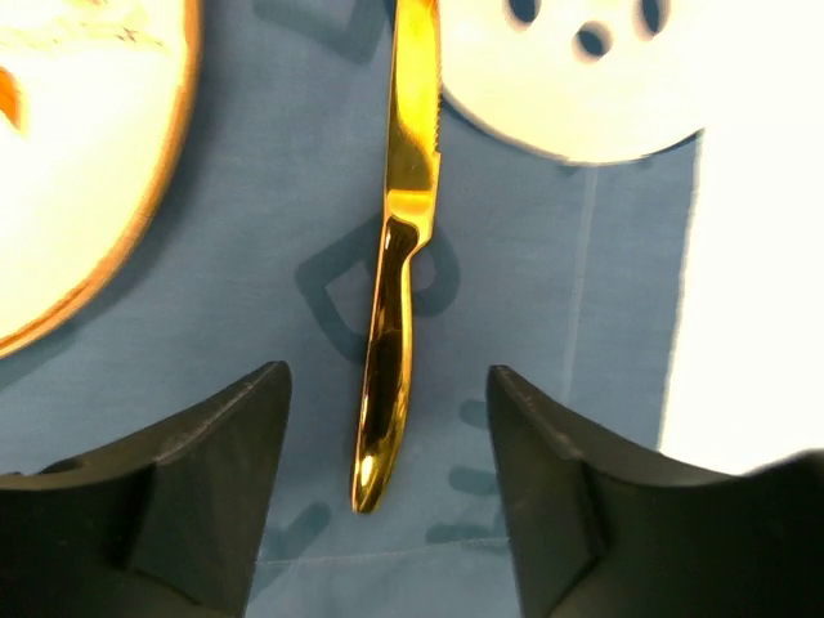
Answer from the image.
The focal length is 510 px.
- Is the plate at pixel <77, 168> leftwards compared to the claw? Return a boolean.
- true
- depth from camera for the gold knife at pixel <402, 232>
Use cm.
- 17.7 centimeters
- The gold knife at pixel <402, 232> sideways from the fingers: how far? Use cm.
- 0.4 centimeters right
